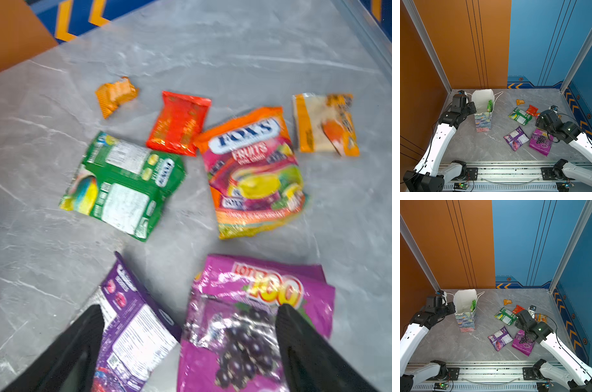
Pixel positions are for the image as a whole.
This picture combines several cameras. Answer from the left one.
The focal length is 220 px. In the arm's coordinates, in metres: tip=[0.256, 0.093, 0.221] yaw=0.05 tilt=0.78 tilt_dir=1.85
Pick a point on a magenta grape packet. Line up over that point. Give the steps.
Magenta grape packet: pixel (256, 295)
Going straight down, the gripper lands at: (218, 281)
Offset right in the image: about 0.039 m
Offset up in the image: about -0.012 m
Image right, in the arm's axes = (cos(yaw), sin(yaw)) = (cos(0.05), sin(0.05)) = (0.999, 0.050)
Image up, in the arm's axes = (-sin(yaw), cos(yaw)) = (-0.050, 0.999)
Move = offset right * image right + offset up * image up = 0.039 * (0.999, 0.050) + (-0.012) * (-0.050, 0.999) = (0.040, -0.010) m
Target = tip + move = (0.256, 0.093) + (0.040, -0.010) = (0.296, 0.083) m
Distance to move = sqrt(0.040^2 + (-0.010)^2) = 0.041 m
Lined up to begin with (within 0.02 m)? 0.041 >= 0.02, so no
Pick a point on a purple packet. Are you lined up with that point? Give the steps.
Purple packet: pixel (133, 325)
Going straight down, the gripper lands at: (218, 281)
Offset right in the image: about -0.108 m
Offset up in the image: about -0.051 m
Image right, in the arm's axes = (cos(yaw), sin(yaw)) = (cos(0.05), sin(0.05)) = (0.999, 0.050)
Image up, in the arm's axes = (-sin(yaw), cos(yaw)) = (-0.050, 0.999)
Move = offset right * image right + offset up * image up = -0.108 * (0.999, 0.050) + (-0.051) * (-0.050, 0.999) = (-0.105, -0.056) m
Target = tip + move = (0.256, 0.093) + (-0.105, -0.056) = (0.151, 0.037) m
Distance to move = sqrt((-0.105)^2 + (-0.056)^2) = 0.119 m
Lined up (within 0.02 m)? 0.119 >= 0.02, so no
